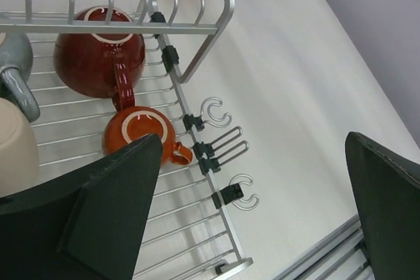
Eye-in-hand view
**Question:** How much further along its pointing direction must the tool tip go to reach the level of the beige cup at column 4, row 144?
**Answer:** Approximately 5.1cm

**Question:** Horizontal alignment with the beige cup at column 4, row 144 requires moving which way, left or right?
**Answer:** Left

